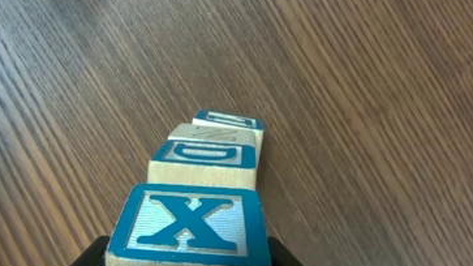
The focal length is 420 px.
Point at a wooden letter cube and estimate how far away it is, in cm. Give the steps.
Pixel: (188, 258)
Opposite edges: (106, 260), (270, 260)
Size in the image = 270 - 106 = 164 px
Real size ≈ 3.0 cm
Distance from the camera = focal length × real size / size in the image = 420 × 3.0 / 164 = 7.7 cm
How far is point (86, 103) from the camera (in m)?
0.212
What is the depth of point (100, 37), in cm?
20.8
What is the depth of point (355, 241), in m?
0.200
